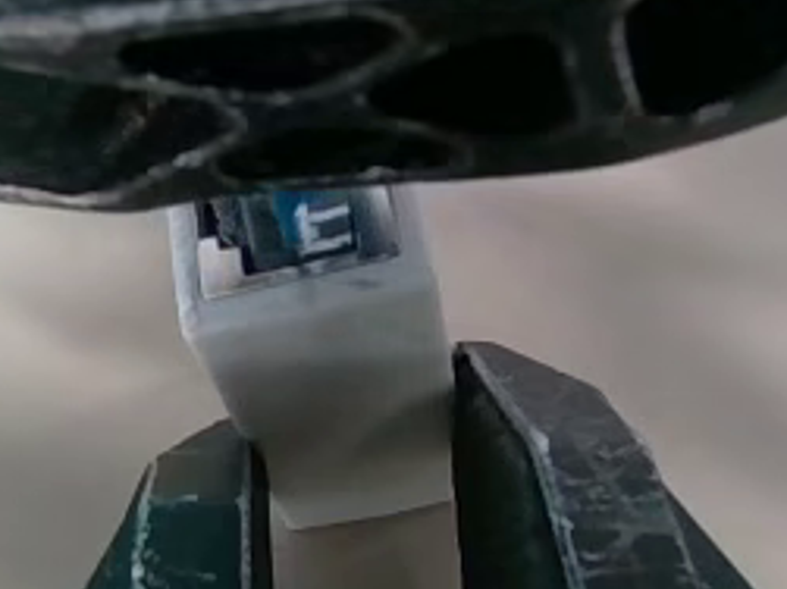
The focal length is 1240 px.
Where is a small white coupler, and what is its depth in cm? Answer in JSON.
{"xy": [311, 358], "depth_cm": 8.7}
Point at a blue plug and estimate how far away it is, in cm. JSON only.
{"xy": [299, 227], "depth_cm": 8.5}
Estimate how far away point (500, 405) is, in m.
0.09
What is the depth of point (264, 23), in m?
0.05
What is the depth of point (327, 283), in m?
0.08
